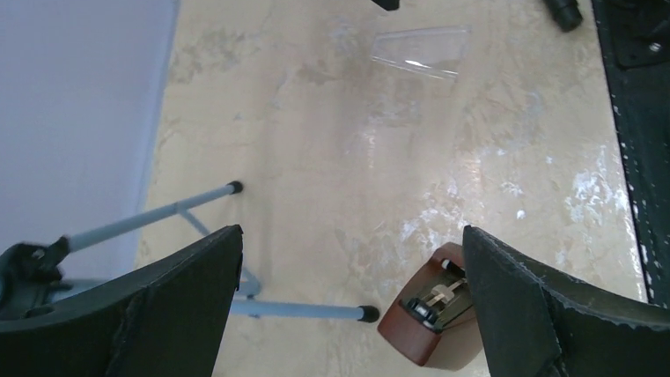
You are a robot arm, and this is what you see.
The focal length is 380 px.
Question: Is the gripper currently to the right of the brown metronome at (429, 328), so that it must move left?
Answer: No

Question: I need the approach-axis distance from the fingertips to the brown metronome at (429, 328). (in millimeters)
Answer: 6 mm

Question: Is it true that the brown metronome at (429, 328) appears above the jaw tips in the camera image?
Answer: No

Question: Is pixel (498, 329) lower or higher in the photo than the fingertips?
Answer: Lower

